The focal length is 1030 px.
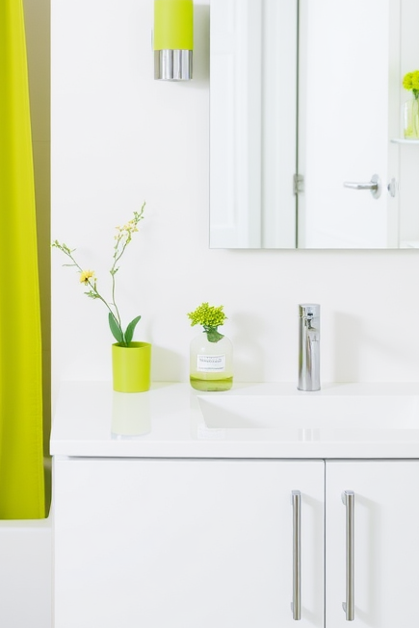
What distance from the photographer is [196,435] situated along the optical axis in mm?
1912

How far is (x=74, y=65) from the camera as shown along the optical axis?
221 cm

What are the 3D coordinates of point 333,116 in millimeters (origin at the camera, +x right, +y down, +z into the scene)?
(268, -426, 2215)

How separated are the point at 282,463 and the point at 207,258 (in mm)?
566

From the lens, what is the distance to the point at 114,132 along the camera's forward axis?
224 cm

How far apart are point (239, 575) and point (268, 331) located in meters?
0.59

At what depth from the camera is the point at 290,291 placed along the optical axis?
7.55 feet

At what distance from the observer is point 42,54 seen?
2948 mm

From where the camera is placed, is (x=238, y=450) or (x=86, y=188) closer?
(x=238, y=450)

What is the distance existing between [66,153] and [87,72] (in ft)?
0.60

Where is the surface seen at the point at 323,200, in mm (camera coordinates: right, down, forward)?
(246, -248, 2245)

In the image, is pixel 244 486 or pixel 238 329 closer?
pixel 244 486

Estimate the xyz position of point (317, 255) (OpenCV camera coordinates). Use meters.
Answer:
(0.24, -0.13, 2.29)

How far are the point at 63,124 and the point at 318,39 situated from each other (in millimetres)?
584

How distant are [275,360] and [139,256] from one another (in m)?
0.38

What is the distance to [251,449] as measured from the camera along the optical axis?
1881mm

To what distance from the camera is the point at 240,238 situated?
7.37 ft

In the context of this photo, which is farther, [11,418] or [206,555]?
[11,418]

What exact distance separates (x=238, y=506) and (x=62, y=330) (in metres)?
0.63

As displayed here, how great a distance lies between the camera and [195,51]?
2.21m

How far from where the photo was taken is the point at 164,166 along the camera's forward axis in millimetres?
2250
